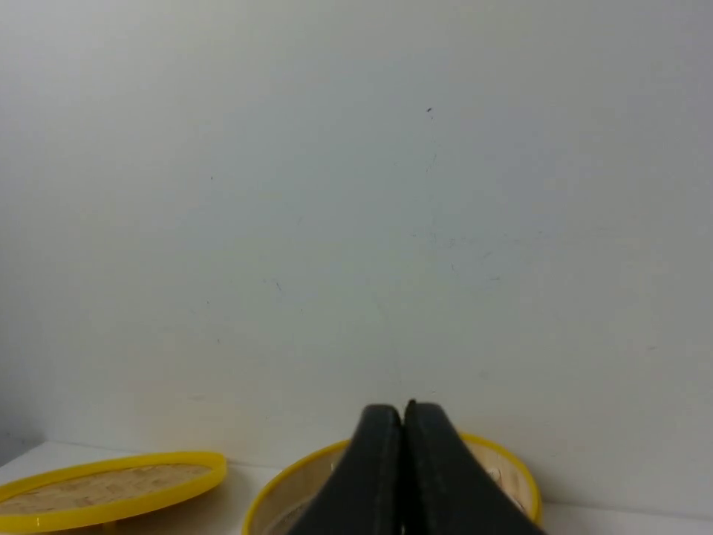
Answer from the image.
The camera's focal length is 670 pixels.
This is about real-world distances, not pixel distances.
Give an estimate of the distance between the point at [252, 343] and the point at [321, 438]. Answer: Around 12.0 centimeters
Is the point at [341, 398] nearer the camera than the point at [479, 112], or is it the reverse? Answer: The point at [479, 112]
Find the distance between the point at [266, 267] and the camera. Answer: Around 65.0 centimeters
